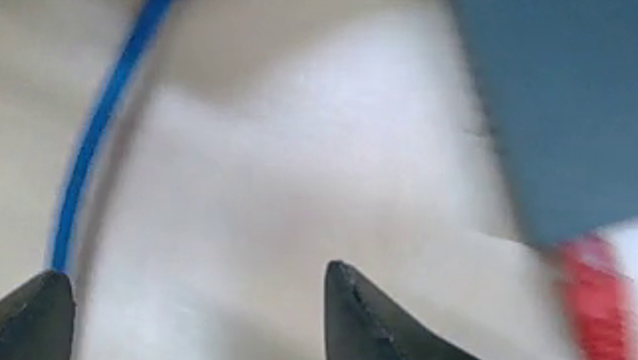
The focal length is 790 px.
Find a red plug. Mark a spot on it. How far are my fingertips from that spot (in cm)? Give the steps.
Where the fingertips would meet: pixel (197, 286), depth ≈ 14.9 cm
Red plug: pixel (593, 287), depth ≈ 17.8 cm
Forward = object depth − fingertip depth = 17.8 − 14.9 = 2.9 cm
Right of the fingertips ≈ 8.9 cm
Down from the fingertips ≈ 0.4 cm
Total distance = √(forward² + right² + down²) = √(2.9² + 8.9² + 0.4²) = 9.4 cm
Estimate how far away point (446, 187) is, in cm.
20.0
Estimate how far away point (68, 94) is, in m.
0.221
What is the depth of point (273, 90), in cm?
20.9
